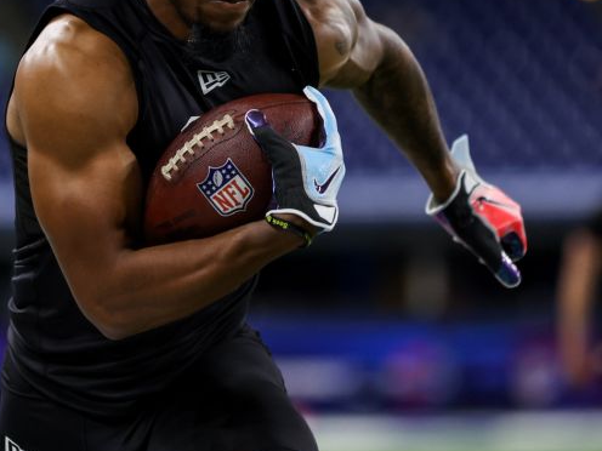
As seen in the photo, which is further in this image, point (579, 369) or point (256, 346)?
point (579, 369)

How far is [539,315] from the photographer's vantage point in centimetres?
1776

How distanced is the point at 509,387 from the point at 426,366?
2.47ft

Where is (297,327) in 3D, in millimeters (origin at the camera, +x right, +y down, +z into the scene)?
(-28, 903, 16303)

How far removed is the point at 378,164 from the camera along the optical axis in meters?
18.1

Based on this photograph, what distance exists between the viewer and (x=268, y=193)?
3.56 m

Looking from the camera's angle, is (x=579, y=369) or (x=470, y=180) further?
(x=579, y=369)

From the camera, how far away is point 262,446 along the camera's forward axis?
11.6ft

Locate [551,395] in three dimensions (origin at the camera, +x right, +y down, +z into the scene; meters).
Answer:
(2.22, 1.51, 16.55)

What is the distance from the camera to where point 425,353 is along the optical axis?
16.3m

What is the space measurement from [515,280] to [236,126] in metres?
0.96

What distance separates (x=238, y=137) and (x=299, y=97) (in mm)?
208

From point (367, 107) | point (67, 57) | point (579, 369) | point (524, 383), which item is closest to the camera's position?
point (67, 57)

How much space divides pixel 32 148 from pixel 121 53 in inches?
10.7

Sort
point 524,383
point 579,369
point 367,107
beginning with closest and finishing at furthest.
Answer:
point 367,107, point 579,369, point 524,383

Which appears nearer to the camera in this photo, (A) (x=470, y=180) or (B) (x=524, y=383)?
(A) (x=470, y=180)

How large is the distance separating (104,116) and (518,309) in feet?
49.9

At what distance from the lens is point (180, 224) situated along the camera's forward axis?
3.53 metres

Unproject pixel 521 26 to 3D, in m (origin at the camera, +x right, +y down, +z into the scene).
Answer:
(2.47, -2.25, 20.80)

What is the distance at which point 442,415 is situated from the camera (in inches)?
644

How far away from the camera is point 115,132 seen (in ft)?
11.6

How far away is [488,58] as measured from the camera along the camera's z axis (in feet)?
66.6

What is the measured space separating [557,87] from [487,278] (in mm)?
2249
